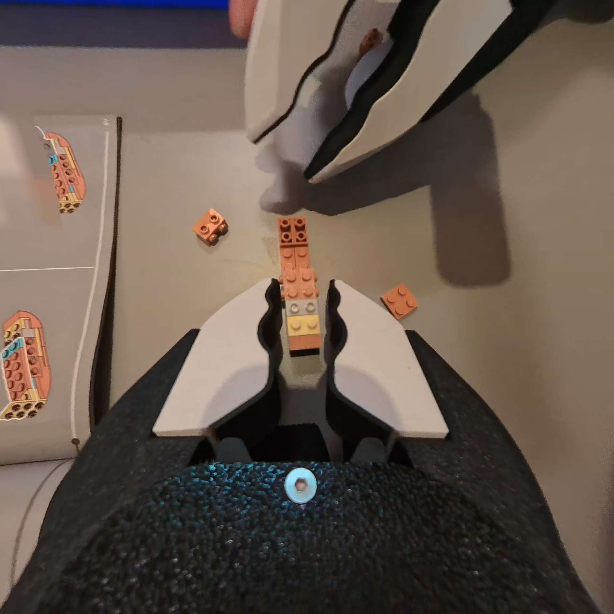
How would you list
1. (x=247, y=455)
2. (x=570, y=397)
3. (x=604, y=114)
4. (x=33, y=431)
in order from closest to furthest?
(x=247, y=455) < (x=33, y=431) < (x=570, y=397) < (x=604, y=114)

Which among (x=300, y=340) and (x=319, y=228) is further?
(x=319, y=228)

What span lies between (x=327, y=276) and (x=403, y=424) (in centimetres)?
10.1

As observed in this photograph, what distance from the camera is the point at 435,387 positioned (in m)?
0.073

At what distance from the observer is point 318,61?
0.094 meters

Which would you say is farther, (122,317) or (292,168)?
(292,168)

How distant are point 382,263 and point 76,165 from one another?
0.185 m

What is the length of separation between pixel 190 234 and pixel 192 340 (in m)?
0.087

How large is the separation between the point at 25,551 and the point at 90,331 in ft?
0.269

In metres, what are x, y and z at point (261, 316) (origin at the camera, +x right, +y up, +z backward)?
(-0.017, -0.003, -0.098)

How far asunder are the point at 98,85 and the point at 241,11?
0.127 meters

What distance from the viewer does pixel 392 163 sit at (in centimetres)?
16.8

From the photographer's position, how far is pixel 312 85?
0.172m

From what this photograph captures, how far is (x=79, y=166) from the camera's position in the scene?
0.488 ft

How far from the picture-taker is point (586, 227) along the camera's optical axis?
171mm

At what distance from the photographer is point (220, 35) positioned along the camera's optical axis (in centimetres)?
17.2

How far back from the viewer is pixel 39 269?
136 mm

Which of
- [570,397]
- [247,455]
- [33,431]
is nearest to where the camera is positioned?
[247,455]

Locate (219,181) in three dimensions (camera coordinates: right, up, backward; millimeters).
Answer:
(-52, 75, -157)

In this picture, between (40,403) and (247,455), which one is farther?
(40,403)

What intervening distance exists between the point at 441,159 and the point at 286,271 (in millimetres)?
129

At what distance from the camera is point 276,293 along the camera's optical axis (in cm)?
12.5

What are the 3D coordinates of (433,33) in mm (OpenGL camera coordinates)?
(46, 99, -95)
